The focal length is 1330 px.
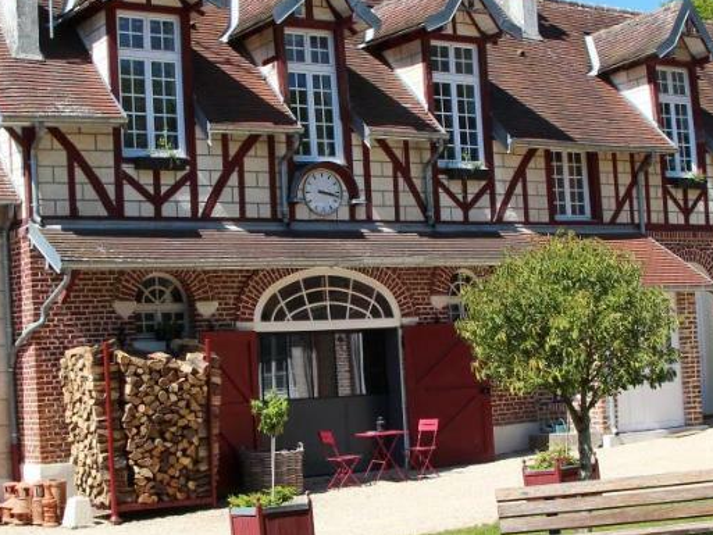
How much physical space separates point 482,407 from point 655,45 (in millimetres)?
7463

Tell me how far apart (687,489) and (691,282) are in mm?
11220

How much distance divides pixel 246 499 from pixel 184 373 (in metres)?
4.28

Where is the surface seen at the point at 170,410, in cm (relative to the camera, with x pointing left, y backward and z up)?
(217, -1530, -166)

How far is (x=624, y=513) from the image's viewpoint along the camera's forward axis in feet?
29.8

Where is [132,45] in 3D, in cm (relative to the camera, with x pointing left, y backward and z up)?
(292, -1732, 290)

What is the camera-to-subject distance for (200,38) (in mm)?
19124

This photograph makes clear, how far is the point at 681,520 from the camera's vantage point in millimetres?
9134

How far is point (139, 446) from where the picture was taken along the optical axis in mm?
15091

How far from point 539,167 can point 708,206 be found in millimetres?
3786

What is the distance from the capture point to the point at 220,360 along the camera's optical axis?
633 inches

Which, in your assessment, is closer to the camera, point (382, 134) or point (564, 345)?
point (564, 345)

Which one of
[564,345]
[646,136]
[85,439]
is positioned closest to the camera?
[564,345]

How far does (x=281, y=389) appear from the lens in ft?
57.2

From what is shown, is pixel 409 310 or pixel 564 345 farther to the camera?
pixel 409 310

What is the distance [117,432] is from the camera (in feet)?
49.3

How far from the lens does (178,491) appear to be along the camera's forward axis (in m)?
15.4

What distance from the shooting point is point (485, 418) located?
1854cm

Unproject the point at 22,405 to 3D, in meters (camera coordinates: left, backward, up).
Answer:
(4.08, -16.04, -1.68)

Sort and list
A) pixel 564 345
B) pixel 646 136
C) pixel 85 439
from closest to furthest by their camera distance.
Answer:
pixel 564 345 → pixel 85 439 → pixel 646 136

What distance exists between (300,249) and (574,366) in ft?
21.4

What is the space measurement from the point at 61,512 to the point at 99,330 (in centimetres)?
221

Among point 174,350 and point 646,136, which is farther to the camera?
point 646,136
